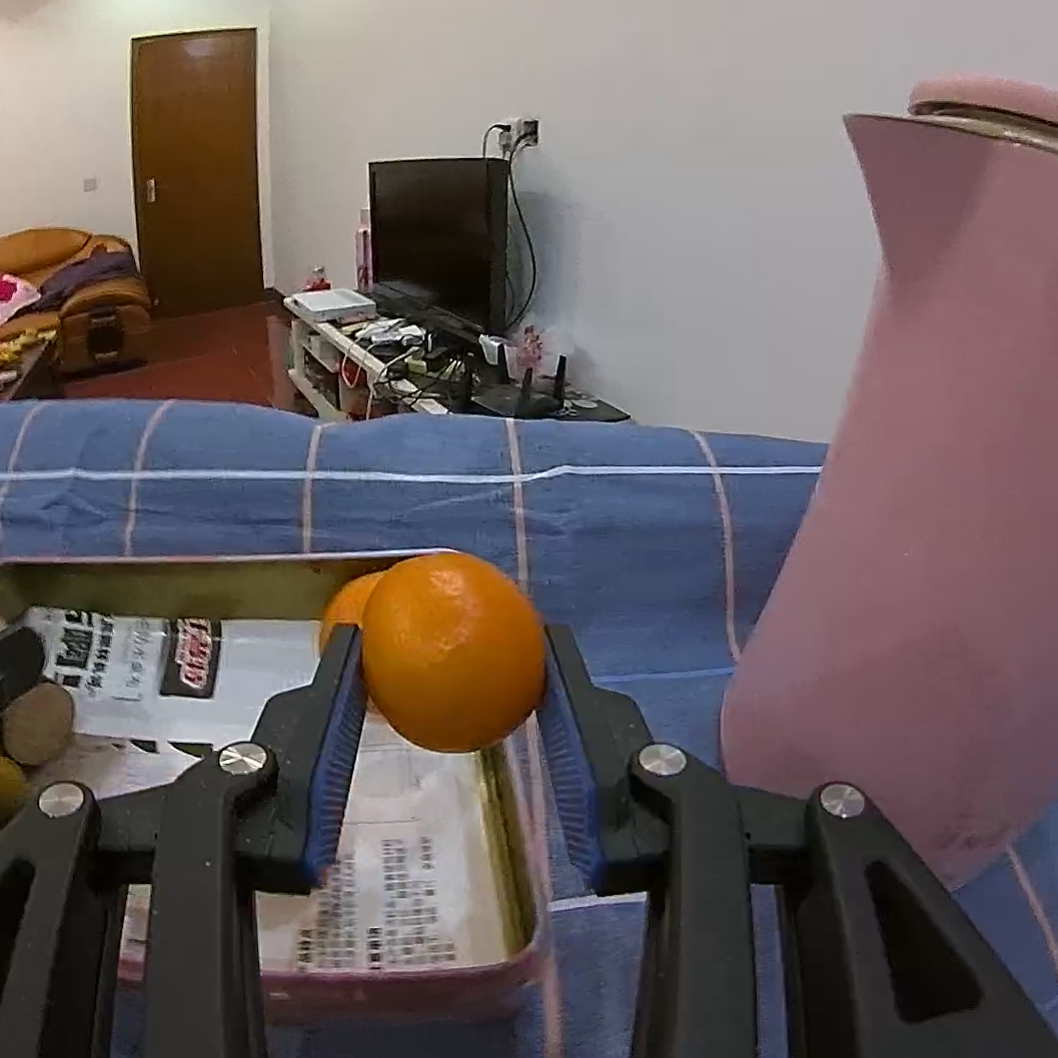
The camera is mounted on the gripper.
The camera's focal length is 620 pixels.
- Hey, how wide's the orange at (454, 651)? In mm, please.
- The orange at (454, 651): about 32 millimeters.
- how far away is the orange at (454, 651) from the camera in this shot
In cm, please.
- It's roughly 10.0 centimeters from the lens.
